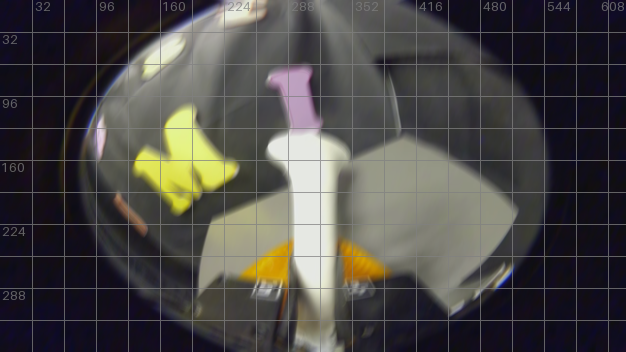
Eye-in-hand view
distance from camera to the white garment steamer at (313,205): 12.4 cm
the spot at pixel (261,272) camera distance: 7.9 cm
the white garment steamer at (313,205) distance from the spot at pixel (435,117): 51.0 cm
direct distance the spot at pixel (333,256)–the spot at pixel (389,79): 61.9 cm
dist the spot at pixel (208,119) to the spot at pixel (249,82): 17.5 cm
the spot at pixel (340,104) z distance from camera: 50.0 cm
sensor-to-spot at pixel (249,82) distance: 35.1 cm
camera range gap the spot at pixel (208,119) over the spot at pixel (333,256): 25.0 cm
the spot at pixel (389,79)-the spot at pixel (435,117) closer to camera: The spot at pixel (435,117)
